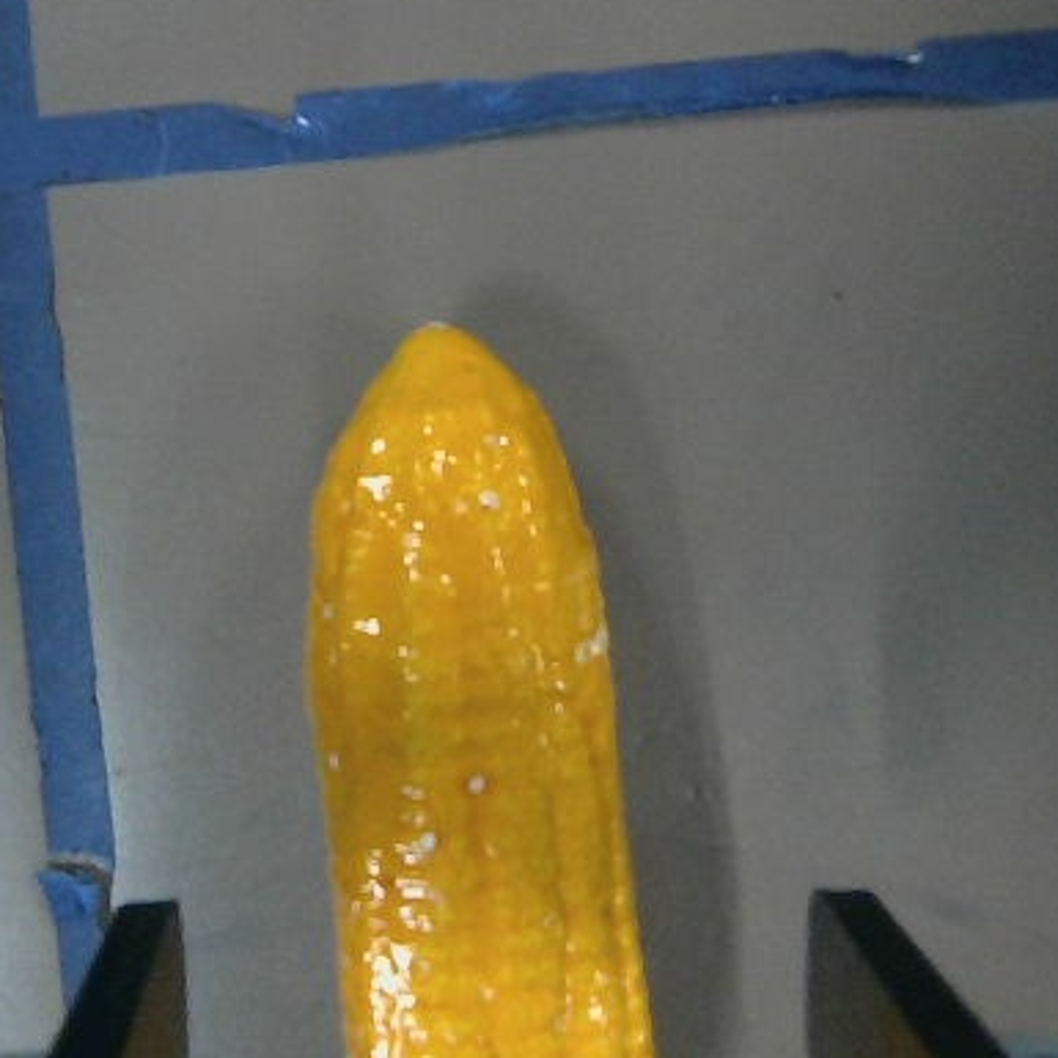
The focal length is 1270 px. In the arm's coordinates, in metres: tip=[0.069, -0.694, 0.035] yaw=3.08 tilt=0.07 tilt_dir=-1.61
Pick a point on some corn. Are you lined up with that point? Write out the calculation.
Corn: pixel (474, 735)
Where the gripper would land: (492, 955)
Error right in the image ≈ -0.002 m
Error up in the image ≈ 0.029 m
Image right, in the arm's axes = (cos(yaw), sin(yaw)) = (cos(3.08), sin(3.08)) = (-0.998, 0.062)
Image up, in the arm's axes = (-sin(yaw), cos(yaw)) = (-0.062, -0.998)
Move = error right * image right + error up * image up = -0.002 * (-0.998, 0.062) + 0.029 * (-0.062, -0.998) = (0.000, -0.029) m
Target = tip + move = (0.069, -0.694) + (0.000, -0.029) = (0.069, -0.723) m
Distance to move = sqrt(0.000^2 + (-0.029)^2) = 0.029 m
Lined up (within 0.02 m)? 0.029 >= 0.02, so no
